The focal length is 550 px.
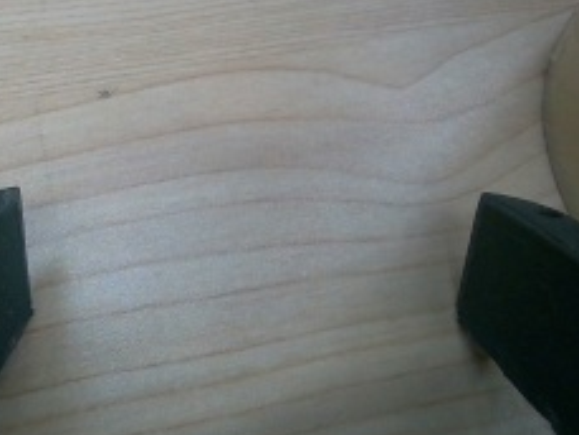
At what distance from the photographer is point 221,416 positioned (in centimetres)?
9.3

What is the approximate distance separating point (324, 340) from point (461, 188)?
44 millimetres

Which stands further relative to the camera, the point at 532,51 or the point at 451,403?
the point at 532,51

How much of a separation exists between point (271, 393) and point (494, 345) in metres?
0.036

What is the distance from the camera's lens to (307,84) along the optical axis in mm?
126

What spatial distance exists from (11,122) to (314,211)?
67 millimetres

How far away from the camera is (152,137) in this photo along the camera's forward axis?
11.4cm

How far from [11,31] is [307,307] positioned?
93 millimetres

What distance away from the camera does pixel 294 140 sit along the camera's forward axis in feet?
0.390

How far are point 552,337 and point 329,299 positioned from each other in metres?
0.038

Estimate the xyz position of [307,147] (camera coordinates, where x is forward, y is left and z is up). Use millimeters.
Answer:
(118, -3, 15)

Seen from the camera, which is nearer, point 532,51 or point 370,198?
point 370,198

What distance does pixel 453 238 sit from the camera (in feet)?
0.376

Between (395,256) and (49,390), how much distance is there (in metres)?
0.068

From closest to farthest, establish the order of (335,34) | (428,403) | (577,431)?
(577,431) < (428,403) < (335,34)

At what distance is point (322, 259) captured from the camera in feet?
0.355

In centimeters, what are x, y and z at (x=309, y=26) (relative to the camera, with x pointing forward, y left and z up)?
(13.4, -0.4, 4.6)

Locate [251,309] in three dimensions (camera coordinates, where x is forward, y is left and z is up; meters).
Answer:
(0.102, 0.007, -0.017)

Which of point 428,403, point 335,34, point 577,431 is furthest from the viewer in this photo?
point 335,34

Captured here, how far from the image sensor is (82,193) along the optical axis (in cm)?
10.6

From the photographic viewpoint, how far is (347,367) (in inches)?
3.94

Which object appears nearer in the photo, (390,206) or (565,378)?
(565,378)

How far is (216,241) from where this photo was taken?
106 millimetres
